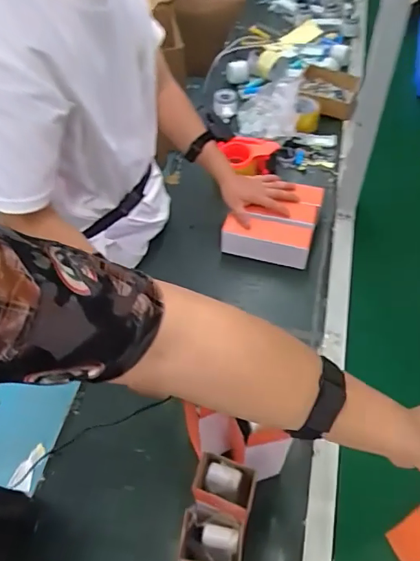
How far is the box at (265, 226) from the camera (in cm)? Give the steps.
Endpoints: (226, 217), (313, 236)
True size ≈ 19.4 cm
Size in pixels = √((313 - 226)² + (236 - 217)²) = 89 px
Focal length ≈ 470 px
Distance from the camera = focal length × true size / size in pixels = 470 × 19.4 / 89 = 102.4 cm
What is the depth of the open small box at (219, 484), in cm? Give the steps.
Endpoints: (195, 474), (252, 499)
True size ≈ 7.5 cm
Size in pixels = √((252 - 195)² + (499 - 474)²) = 62 px
Distance from the camera = focal length × true size / size in pixels = 470 × 7.5 / 62 = 56.9 cm
